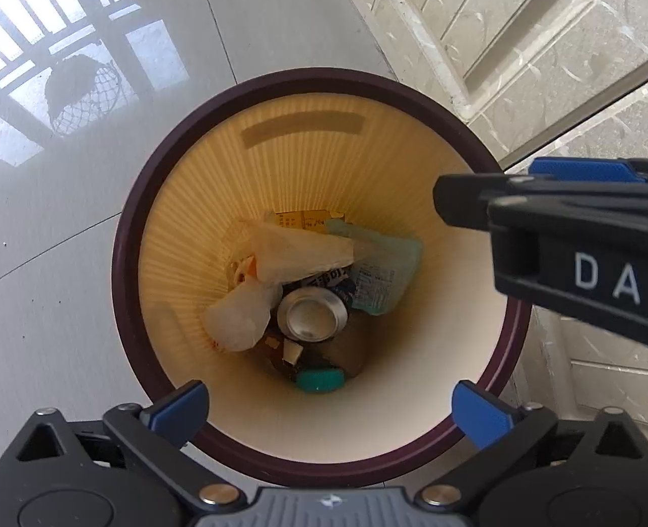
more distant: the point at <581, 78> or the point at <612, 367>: point at <612, 367>
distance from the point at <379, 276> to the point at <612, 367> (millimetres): 244
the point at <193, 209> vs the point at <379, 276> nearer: point at <193, 209>
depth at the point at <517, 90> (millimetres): 267
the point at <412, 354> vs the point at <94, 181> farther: point at <94, 181>
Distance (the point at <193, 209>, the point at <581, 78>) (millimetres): 294
